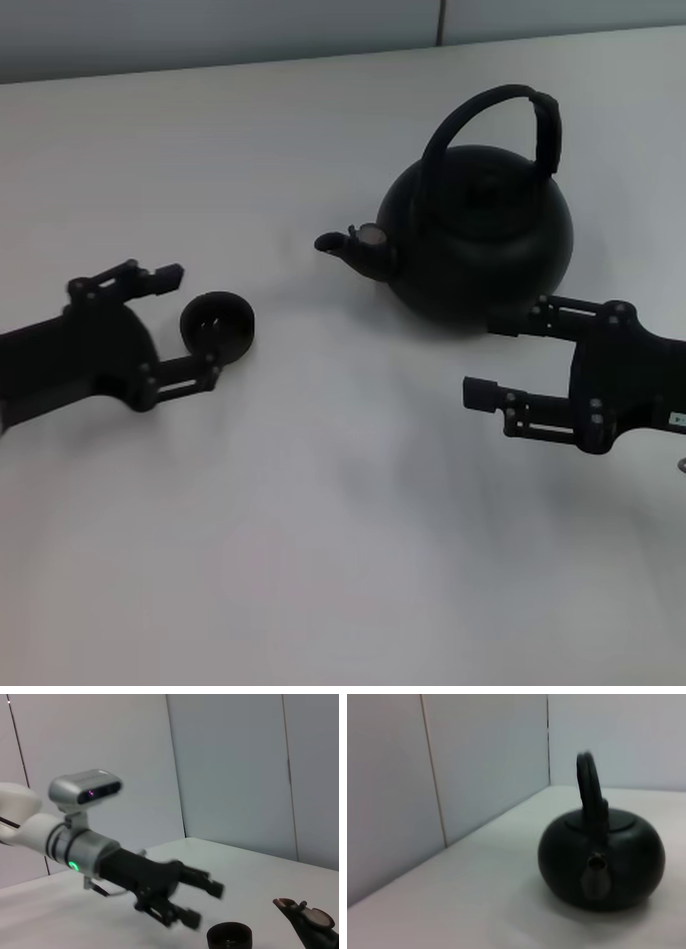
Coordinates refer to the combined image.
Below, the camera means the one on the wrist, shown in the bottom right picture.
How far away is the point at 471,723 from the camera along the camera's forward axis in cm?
54.0

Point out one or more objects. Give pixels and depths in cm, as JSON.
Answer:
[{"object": "teapot", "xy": [601, 858], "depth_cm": 26.8}]

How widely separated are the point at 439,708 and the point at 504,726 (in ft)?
0.58

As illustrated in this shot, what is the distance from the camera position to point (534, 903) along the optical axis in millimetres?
363

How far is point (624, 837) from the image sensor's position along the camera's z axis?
1.031 ft

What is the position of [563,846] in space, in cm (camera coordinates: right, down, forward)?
(5.1, 2.4, 32.7)

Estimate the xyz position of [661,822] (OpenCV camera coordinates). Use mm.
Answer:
(251, 0, 549)

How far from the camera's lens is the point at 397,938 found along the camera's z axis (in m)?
0.33

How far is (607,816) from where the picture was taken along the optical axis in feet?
1.07

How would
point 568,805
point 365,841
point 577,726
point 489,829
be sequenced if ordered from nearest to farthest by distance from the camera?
1. point 365,841
2. point 489,829
3. point 568,805
4. point 577,726

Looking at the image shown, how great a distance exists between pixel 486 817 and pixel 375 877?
244 millimetres

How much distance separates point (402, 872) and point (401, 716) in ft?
0.69

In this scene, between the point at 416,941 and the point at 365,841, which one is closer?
the point at 416,941

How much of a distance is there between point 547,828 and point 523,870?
9.0 centimetres

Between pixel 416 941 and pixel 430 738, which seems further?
pixel 430 738

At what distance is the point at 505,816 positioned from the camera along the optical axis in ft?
2.11

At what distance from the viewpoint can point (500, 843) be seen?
20.60 inches

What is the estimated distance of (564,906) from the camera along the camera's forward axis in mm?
353
